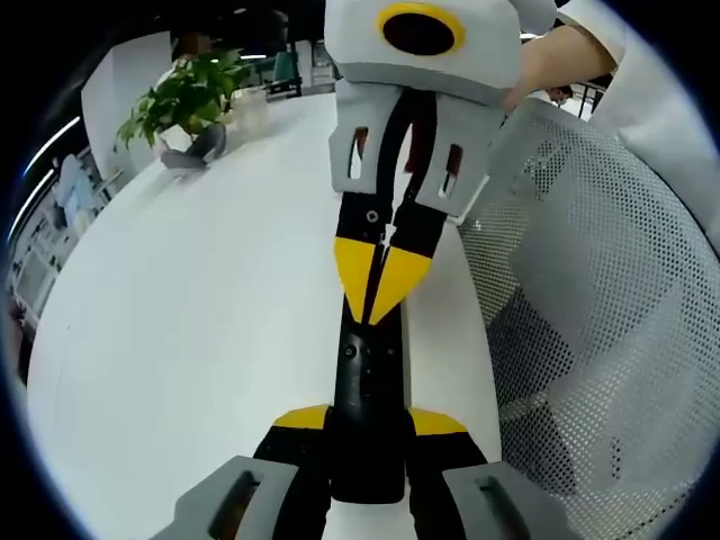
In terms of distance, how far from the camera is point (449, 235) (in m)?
0.218

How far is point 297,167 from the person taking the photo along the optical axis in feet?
1.047

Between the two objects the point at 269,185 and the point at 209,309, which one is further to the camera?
the point at 269,185

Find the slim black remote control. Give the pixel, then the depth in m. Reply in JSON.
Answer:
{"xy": [369, 395], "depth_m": 0.124}

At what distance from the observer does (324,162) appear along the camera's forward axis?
1.064 ft

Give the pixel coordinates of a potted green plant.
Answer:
[185, 101]

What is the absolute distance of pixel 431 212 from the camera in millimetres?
108

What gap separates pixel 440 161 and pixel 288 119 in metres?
0.718

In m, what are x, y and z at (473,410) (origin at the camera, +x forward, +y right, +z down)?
(0.126, 0.063, 0.076)

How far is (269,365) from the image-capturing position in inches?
5.69

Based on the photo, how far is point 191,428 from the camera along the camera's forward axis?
110 mm

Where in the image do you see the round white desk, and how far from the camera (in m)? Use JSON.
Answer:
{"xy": [191, 326], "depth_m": 0.158}

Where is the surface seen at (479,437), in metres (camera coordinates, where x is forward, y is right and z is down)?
(0.115, 0.066, 0.091)

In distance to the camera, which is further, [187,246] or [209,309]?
[187,246]

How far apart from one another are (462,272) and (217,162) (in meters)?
0.526

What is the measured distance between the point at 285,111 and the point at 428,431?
101.7 cm

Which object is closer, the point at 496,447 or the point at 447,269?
the point at 496,447

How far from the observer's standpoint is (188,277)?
0.191 meters

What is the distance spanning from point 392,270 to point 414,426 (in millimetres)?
75

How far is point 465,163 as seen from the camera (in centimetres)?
9.7
